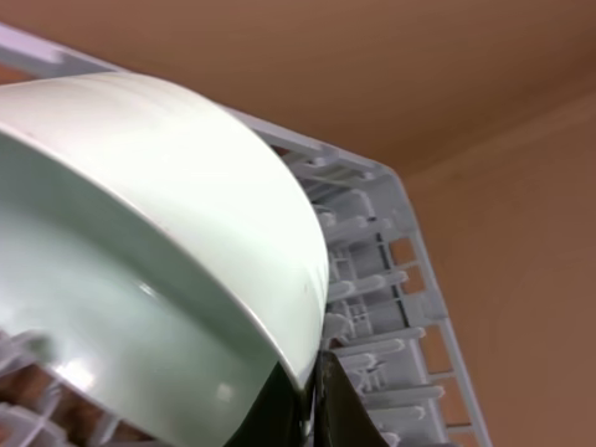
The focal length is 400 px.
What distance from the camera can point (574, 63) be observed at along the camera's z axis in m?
0.411

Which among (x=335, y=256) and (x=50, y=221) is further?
(x=335, y=256)

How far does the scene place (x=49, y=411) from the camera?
0.180 metres

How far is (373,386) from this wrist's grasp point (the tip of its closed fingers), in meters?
0.352

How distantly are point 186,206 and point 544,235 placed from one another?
0.520m

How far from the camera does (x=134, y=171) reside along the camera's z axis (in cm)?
7.5

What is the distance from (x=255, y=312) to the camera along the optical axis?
78 millimetres

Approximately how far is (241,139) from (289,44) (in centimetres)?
22.1

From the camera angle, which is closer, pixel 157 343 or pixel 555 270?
pixel 157 343

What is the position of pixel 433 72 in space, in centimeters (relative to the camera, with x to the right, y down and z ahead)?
(12.7, -14.0, 37.1)

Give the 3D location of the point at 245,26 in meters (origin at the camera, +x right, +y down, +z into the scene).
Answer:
(-0.035, -0.132, 0.269)

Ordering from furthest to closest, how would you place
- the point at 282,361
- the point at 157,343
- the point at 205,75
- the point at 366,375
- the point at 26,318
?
the point at 366,375 > the point at 205,75 > the point at 157,343 > the point at 26,318 > the point at 282,361

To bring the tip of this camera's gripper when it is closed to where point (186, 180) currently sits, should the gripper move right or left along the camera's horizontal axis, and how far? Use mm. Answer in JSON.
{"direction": "left", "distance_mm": 24}

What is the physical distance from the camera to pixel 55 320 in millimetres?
141

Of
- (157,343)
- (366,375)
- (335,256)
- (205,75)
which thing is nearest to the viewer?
(157,343)

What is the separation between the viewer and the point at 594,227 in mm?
457

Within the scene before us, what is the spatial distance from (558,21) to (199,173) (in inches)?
15.25

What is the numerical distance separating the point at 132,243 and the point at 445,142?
465 millimetres

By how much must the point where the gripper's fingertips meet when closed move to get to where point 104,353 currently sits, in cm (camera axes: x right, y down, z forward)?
(-7.2, 1.3, 5.3)

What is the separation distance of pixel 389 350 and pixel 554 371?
22.0cm

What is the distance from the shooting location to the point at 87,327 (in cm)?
14.7

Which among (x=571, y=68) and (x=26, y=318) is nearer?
(x=26, y=318)

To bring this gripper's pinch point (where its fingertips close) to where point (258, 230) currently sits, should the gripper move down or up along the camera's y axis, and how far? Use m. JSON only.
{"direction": "up", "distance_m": 0.033}

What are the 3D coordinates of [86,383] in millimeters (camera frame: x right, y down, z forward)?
(-74, 56, 142)

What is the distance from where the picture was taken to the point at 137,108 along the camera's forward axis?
0.088 meters

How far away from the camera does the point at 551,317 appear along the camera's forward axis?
18.49 inches

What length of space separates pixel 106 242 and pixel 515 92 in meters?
0.454
